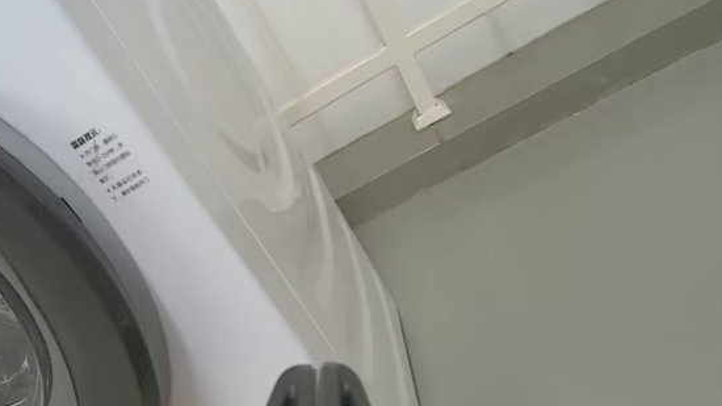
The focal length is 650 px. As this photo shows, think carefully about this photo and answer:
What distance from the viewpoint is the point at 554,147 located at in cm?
123.7

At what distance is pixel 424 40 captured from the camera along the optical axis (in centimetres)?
135.5

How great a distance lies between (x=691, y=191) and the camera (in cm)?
92.7

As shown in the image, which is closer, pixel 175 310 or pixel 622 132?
pixel 175 310

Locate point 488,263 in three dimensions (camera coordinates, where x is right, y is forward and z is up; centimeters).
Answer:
(19.0, 101.7, -9.4)

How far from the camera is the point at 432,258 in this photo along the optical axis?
111.8cm

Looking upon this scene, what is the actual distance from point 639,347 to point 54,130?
0.629 m

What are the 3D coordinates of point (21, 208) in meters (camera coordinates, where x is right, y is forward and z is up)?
(-0.205, 0.376, -0.002)

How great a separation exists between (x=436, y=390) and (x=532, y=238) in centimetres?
31.4

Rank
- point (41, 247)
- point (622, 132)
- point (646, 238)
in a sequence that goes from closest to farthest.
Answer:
1. point (41, 247)
2. point (646, 238)
3. point (622, 132)

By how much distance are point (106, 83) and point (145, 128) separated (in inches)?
1.32

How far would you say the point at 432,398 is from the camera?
31.83 inches

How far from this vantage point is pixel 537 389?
0.741 m

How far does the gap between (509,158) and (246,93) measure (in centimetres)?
68.9

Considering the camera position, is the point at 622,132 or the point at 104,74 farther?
the point at 622,132

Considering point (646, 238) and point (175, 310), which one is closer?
point (175, 310)

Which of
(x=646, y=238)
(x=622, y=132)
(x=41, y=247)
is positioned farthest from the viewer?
(x=622, y=132)

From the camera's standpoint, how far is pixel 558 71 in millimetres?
1309

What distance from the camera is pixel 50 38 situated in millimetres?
383

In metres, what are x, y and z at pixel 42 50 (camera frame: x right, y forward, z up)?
(-0.189, 0.385, 0.089)

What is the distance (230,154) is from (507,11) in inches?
42.51

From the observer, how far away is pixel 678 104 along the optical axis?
114.0 cm

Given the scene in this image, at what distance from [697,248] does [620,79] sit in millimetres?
530
